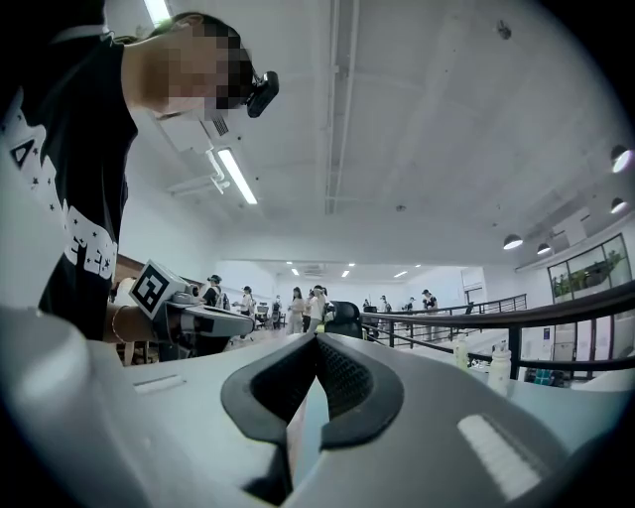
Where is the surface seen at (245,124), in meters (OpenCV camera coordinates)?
(-1.059, -1.973, 1.677)

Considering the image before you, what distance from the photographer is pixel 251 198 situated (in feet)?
8.204

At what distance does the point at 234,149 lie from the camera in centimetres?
203.0

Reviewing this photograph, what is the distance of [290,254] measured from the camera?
140.73 inches

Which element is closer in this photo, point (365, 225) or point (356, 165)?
point (356, 165)

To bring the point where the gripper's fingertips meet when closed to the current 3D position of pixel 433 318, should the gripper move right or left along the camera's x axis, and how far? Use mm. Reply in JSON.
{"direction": "right", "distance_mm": 857}

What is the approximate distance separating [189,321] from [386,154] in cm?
316.7

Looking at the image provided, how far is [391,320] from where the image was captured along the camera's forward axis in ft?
5.282

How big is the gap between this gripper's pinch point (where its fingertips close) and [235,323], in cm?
15.1

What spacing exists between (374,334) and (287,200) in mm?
3827

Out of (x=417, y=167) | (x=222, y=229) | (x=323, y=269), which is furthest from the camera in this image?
(x=323, y=269)

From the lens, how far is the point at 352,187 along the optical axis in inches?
120.73

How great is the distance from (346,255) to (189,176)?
3889mm

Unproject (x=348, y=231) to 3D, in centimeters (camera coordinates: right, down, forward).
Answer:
(79.1, -62.5, 363.9)

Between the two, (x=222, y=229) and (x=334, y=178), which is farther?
(x=222, y=229)

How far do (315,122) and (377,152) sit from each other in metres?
1.197

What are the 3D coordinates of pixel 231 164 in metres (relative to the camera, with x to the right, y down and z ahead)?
(-1.202, -1.312, 1.757)

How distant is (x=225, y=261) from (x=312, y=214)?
279.8cm

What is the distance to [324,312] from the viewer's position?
9.868 ft

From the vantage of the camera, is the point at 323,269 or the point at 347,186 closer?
the point at 347,186

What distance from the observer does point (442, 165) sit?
2.181 m

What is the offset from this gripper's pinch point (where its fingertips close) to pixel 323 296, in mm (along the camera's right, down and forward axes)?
(158, 779, 3008)

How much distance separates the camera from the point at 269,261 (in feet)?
11.860

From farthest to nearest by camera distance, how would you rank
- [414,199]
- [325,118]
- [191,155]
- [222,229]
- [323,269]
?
[323,269], [222,229], [414,199], [191,155], [325,118]

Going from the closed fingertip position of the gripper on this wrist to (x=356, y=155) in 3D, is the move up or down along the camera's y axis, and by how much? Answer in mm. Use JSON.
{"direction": "up", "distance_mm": 1864}

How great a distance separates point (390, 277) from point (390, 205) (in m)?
2.912

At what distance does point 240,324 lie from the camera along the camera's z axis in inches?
7.84
